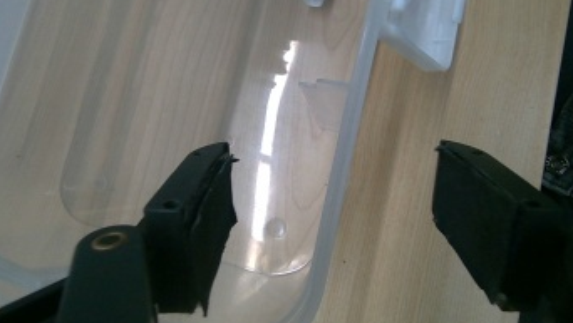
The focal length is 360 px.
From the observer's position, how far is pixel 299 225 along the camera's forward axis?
0.22 meters

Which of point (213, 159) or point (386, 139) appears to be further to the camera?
point (386, 139)

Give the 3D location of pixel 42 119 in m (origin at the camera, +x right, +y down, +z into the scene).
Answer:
(-0.166, -0.029, 0.250)

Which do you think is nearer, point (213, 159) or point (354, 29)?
point (213, 159)

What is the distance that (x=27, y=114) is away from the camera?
0.829 ft

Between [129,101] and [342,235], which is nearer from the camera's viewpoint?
[342,235]

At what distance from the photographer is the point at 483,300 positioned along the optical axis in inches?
7.77

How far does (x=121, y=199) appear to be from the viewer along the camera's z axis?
23.7 cm

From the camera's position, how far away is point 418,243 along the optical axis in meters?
0.21

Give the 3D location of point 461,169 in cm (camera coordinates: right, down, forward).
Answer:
(4.3, 0.2, 8.7)

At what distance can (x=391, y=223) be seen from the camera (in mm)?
209

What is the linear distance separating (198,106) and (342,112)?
91 mm

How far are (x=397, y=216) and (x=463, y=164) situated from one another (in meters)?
0.13

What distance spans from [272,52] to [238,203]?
97 millimetres

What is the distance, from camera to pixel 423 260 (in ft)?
0.67

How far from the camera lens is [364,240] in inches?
8.30

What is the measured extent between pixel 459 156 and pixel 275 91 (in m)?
0.15

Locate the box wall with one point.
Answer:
(340, 173)
